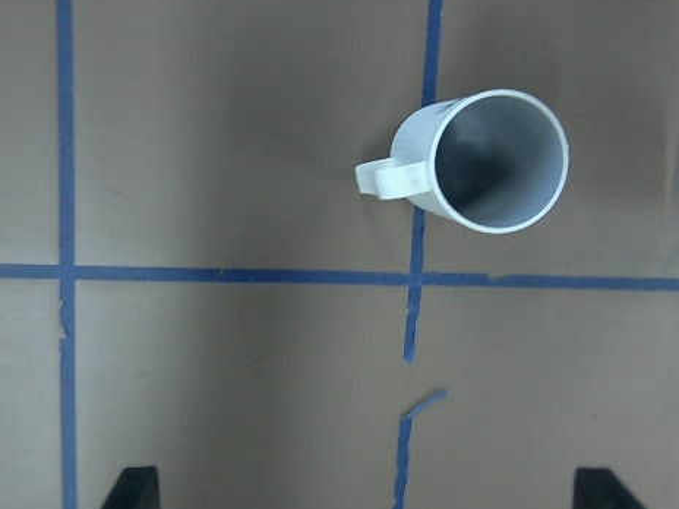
Along the tool's pointing axis, how far past the tip is the mug, in centimetres?
32.7

To center the gripper on the mug, go left or right?
right

